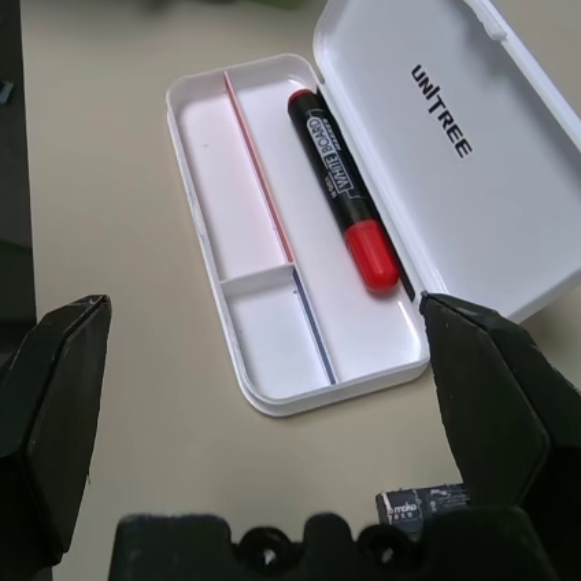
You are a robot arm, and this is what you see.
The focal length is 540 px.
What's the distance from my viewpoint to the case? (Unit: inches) 8.0 inches.
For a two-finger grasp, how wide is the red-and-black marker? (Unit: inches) 0.7 inches.
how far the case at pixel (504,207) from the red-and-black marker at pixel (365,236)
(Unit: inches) 2.5 inches.
